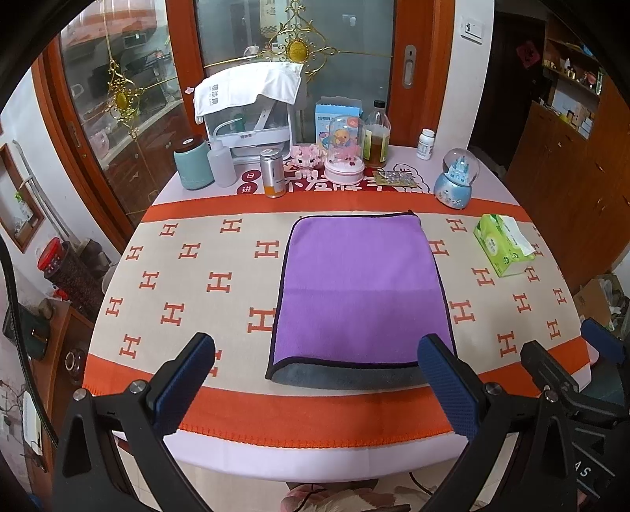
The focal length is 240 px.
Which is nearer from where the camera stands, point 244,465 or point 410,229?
point 244,465

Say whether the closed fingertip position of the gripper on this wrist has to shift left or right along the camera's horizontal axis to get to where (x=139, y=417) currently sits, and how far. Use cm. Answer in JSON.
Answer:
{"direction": "left", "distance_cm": 5.4}

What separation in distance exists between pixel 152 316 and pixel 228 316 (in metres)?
0.161

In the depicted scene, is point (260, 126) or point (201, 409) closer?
point (201, 409)

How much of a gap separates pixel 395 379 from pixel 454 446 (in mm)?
158

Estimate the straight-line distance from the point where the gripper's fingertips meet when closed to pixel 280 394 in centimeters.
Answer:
23.3

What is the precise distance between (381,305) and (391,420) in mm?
185

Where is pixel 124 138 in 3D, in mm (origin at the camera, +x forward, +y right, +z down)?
(695, -818, -555)

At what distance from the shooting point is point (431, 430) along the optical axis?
0.259 m

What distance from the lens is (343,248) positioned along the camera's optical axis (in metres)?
0.455

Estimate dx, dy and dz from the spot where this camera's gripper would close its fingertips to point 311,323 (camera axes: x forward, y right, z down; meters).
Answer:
(0.238, -0.003, 0.052)

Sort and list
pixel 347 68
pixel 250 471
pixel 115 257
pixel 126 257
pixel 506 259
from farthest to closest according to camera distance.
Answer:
pixel 115 257
pixel 347 68
pixel 126 257
pixel 506 259
pixel 250 471

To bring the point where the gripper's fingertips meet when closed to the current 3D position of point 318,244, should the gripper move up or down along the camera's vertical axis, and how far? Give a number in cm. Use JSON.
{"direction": "up", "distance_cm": 7.8}

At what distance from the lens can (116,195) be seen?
3.024 feet

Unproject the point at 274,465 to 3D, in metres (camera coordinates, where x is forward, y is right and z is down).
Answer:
(0.242, -0.053, 0.267)

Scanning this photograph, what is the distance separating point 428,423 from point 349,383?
5.47 inches

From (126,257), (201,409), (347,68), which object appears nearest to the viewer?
(201,409)

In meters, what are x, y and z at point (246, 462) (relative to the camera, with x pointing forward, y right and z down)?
(0.243, -0.092, 0.267)

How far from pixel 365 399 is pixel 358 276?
20.8 cm

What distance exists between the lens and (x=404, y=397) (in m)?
0.295

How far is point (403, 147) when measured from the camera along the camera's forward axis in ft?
2.449

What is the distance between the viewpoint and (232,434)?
0.268 metres

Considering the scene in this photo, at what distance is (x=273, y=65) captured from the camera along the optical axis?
0.465 metres

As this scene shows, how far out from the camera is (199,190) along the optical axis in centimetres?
60.6

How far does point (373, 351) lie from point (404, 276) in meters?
0.153

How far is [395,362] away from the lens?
1.071ft

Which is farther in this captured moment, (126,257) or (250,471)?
(126,257)
